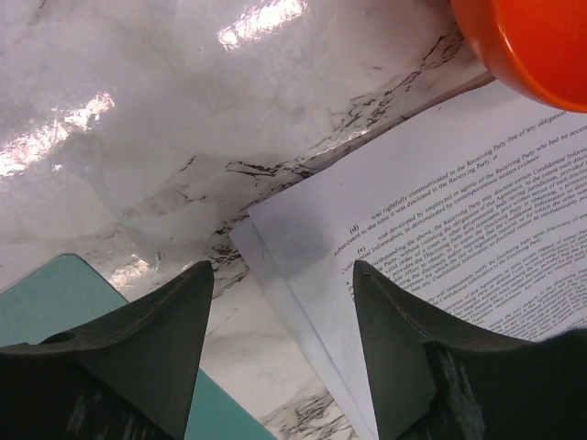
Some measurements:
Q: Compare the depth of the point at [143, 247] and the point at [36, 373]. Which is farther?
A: point at [143, 247]
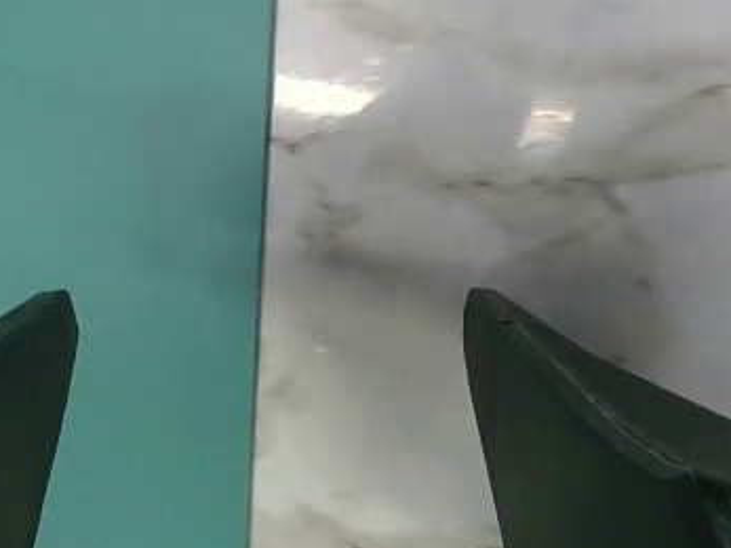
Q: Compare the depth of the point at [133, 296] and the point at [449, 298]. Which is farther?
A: point at [133, 296]
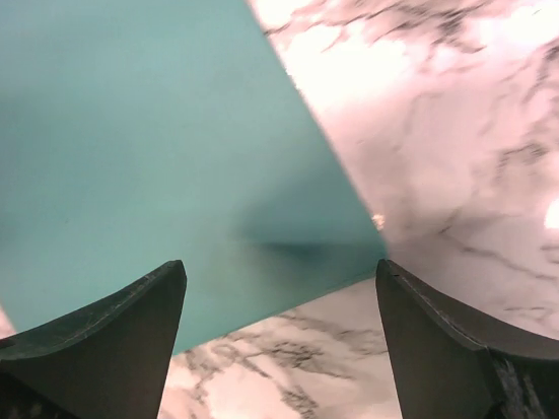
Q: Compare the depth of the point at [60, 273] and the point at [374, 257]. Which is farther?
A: point at [60, 273]
